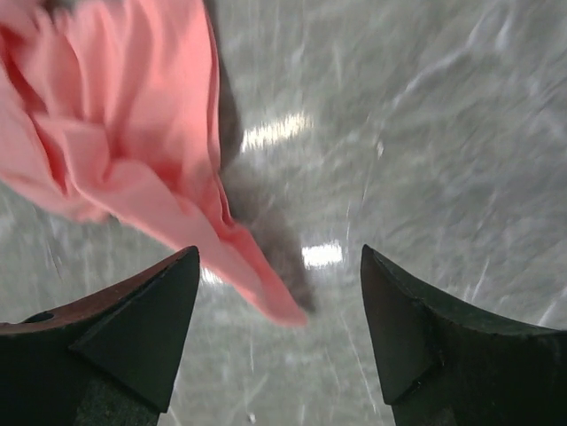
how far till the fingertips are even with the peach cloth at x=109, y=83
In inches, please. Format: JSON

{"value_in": 6.0}

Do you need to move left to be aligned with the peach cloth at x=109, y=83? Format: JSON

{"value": true}

